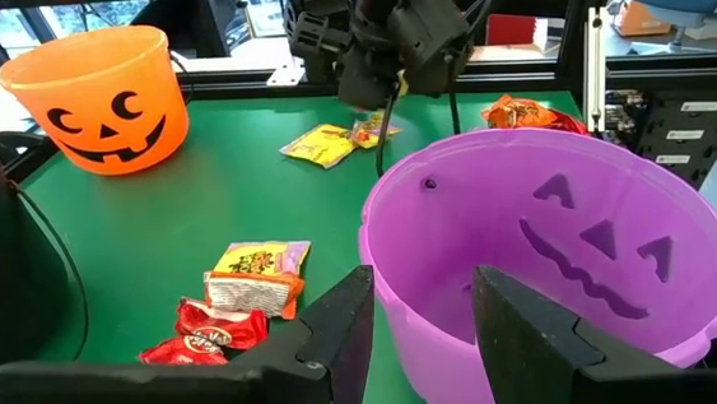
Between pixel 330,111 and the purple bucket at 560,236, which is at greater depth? Pixel 330,111
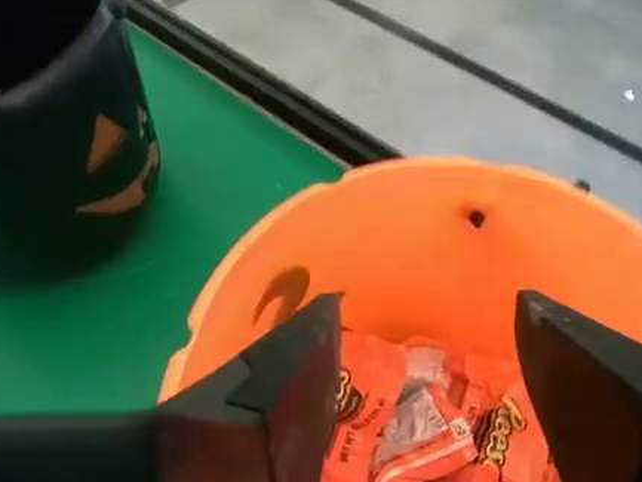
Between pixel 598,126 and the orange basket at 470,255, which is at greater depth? Pixel 598,126
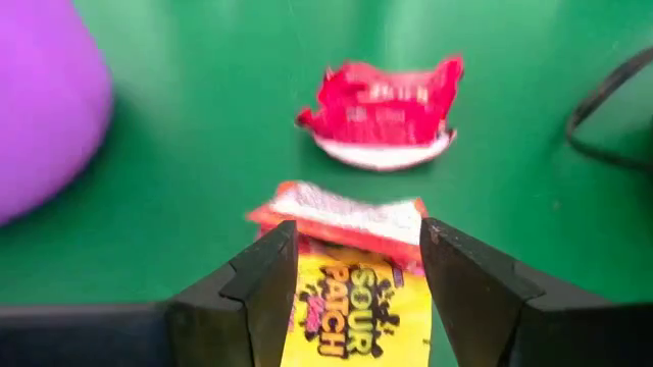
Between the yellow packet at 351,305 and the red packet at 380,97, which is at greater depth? The red packet
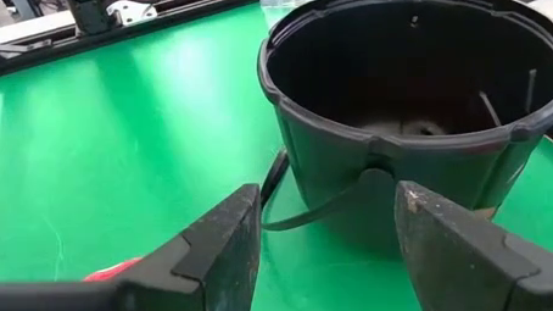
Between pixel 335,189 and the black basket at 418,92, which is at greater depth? The black basket at 418,92
